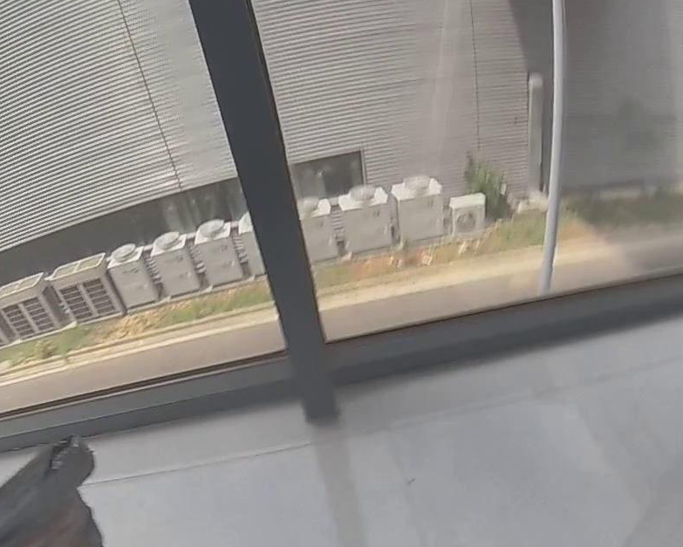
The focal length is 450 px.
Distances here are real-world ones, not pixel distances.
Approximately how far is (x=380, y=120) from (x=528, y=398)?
557 mm

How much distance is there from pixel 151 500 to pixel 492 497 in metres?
0.60

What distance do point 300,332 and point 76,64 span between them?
0.56 metres

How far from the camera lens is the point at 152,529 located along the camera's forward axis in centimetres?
65.8

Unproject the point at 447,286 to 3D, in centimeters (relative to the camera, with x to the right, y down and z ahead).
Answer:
(21.5, 2.3, 92.3)

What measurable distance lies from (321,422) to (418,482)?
0.725 ft

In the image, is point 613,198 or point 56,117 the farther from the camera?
point 613,198

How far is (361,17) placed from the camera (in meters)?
0.68

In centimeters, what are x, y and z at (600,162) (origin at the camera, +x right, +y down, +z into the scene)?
(50.5, -23.0, 84.9)

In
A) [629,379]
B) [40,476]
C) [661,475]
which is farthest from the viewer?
[629,379]

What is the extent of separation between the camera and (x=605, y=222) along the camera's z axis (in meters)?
0.91

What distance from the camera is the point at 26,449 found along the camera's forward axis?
844 millimetres

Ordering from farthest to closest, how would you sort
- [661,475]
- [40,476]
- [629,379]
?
[629,379]
[661,475]
[40,476]

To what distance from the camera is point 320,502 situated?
679 millimetres

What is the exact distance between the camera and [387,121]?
758 millimetres

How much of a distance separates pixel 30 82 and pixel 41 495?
64.7cm

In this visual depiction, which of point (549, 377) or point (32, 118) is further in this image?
point (549, 377)

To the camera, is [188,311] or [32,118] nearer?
[32,118]

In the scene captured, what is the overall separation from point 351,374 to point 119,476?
51.3cm

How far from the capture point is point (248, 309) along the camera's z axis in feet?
2.87

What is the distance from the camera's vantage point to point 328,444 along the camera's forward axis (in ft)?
2.56

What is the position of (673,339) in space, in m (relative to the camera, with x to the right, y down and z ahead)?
(0.730, 0.109, 0.880)

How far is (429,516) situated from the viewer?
0.64 metres
